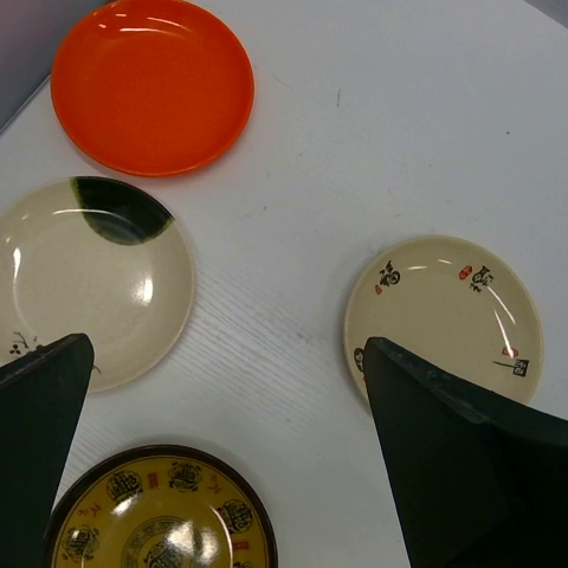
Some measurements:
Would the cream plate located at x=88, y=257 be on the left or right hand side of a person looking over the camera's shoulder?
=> left
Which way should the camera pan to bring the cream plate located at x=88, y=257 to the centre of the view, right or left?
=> left
